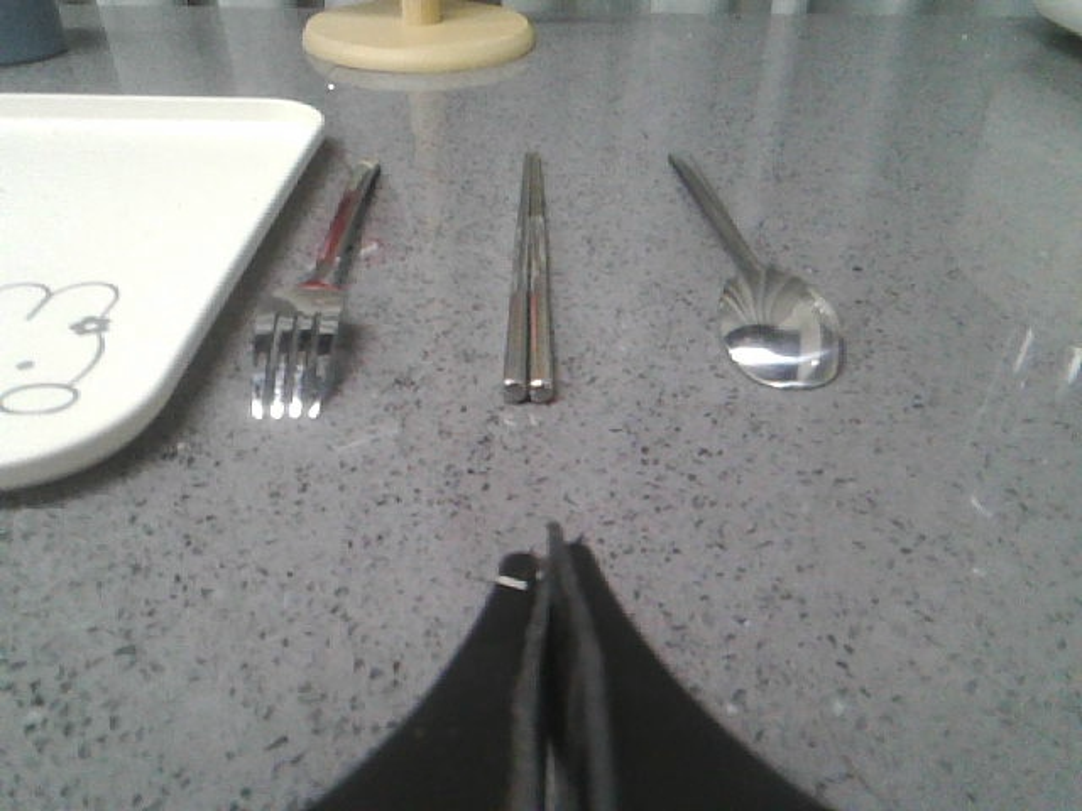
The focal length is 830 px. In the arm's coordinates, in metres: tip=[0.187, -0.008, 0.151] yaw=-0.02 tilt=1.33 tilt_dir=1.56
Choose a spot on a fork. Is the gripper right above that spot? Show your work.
Fork: pixel (295, 338)
Spot straight below the gripper: (567, 793)
Gap right in the image: about -0.075 m
Gap up in the image: about 0.129 m
Image right, in the arm's axes = (cos(yaw), sin(yaw)) = (cos(-0.02), sin(-0.02)) = (1.000, -0.020)
Image up, in the arm's axes = (-sin(yaw), cos(yaw)) = (0.020, 1.000)
Move = gap right * image right + gap up * image up = -0.075 * (1.000, -0.020) + 0.129 * (0.020, 1.000) = (-0.072, 0.131) m
Target = tip + move = (0.187, -0.008) + (-0.072, 0.131) = (0.115, 0.123) m
Distance to move = sqrt((-0.072)^2 + 0.131^2) = 0.149 m
Lined up (within 0.02 m)? 0.149 >= 0.02, so no
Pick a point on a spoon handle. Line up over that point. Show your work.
Spoon handle: pixel (685, 168)
Spot straight below the gripper: (567, 793)
Gap right in the image: about 0.059 m
Gap up in the image: about 0.278 m
Image right, in the arm's axes = (cos(yaw), sin(yaw)) = (cos(-0.02), sin(-0.02)) = (1.000, -0.020)
Image up, in the arm's axes = (-sin(yaw), cos(yaw)) = (0.020, 1.000)
Move = gap right * image right + gap up * image up = 0.059 * (1.000, -0.020) + 0.278 * (0.020, 1.000) = (0.065, 0.277) m
Target = tip + move = (0.187, -0.008) + (0.065, 0.277) = (0.252, 0.269) m
Distance to move = sqrt(0.065^2 + 0.277^2) = 0.285 m
Lined up already (within 0.02 m)? 0.285 >= 0.02, so no
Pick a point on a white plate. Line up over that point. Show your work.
White plate: pixel (141, 201)
Spot straight below the gripper: (567, 793)
Gap right in the image: about -0.163 m
Gap up in the image: about 0.238 m
Image right, in the arm's axes = (cos(yaw), sin(yaw)) = (cos(-0.02), sin(-0.02)) = (1.000, -0.020)
Image up, in the arm's axes = (-sin(yaw), cos(yaw)) = (0.020, 1.000)
Move = gap right * image right + gap up * image up = -0.163 * (1.000, -0.020) + 0.238 * (0.020, 1.000) = (-0.158, 0.241) m
Target = tip + move = (0.187, -0.008) + (-0.158, 0.241) = (0.029, 0.233) m
Distance to move = sqrt((-0.158)^2 + 0.241^2) = 0.288 m
Lined up already (within 0.02 m)? 0.288 >= 0.02, so no
